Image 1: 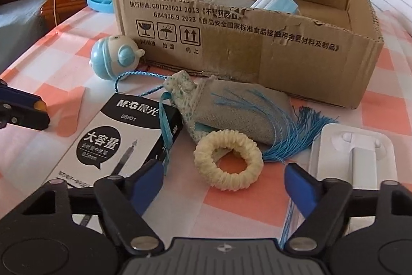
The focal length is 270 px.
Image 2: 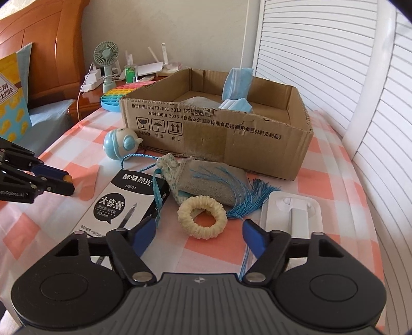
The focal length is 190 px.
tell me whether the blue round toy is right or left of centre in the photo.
left
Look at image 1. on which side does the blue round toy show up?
left
